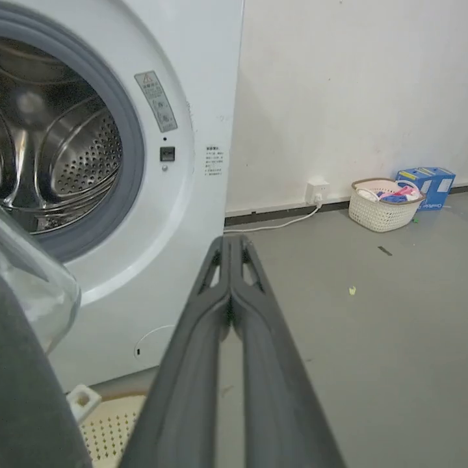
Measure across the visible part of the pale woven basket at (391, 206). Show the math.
Physical size ~ 29.3 cm
Edges: (350, 201), (416, 209)
Size in pixels = sqrt((416 - 350)**2 + (209 - 201)**2) = 66 px
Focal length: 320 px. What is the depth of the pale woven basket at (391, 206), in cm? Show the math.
Distance from the camera = focal length * physical size / size in pixels = 320 * 29.3 / 66 = 142.1 cm
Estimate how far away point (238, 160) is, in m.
1.12
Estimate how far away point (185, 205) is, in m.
0.50
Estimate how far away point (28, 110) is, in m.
0.67
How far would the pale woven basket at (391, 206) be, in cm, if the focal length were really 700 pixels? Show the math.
Distance from the camera = focal length * physical size / size in pixels = 700 * 29.3 / 66 = 310.8 cm
